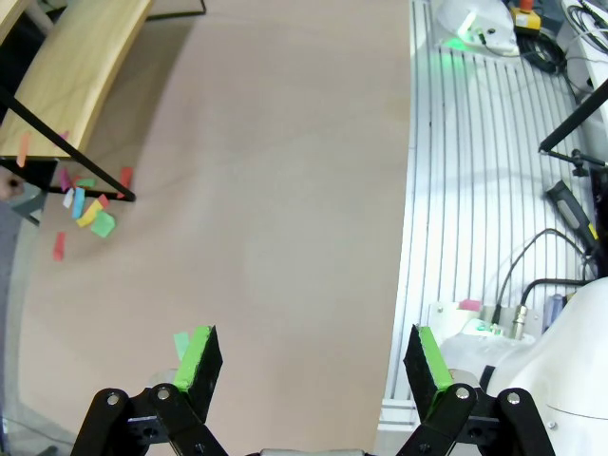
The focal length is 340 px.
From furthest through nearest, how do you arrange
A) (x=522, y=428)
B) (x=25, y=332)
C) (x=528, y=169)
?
(x=528, y=169) > (x=25, y=332) > (x=522, y=428)

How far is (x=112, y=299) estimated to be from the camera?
446 millimetres

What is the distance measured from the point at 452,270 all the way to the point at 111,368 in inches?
23.33

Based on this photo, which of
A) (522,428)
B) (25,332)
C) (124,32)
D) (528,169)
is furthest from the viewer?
(528,169)

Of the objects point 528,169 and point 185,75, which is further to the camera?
point 528,169

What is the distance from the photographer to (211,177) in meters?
0.48

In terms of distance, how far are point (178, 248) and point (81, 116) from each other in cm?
22.4

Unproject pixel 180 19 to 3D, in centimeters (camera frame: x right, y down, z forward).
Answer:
(-25.7, -43.2, 56.7)

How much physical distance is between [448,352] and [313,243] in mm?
296

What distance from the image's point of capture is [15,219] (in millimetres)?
1296

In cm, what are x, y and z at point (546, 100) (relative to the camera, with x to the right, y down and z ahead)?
(60.3, -33.9, 67.8)

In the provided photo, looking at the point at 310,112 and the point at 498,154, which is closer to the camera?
the point at 310,112

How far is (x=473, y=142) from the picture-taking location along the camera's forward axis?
0.65 meters

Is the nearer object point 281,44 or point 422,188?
point 281,44

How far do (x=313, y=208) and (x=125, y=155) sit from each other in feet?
1.05

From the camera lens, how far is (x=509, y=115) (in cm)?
66.8

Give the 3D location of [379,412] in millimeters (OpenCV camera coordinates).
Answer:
(94, 236, 409)

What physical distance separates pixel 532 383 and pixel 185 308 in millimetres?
434

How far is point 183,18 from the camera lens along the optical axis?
1.861ft

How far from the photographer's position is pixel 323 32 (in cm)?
54.6

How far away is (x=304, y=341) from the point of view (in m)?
0.43

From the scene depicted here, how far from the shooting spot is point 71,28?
378 millimetres

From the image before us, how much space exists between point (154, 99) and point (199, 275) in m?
0.32
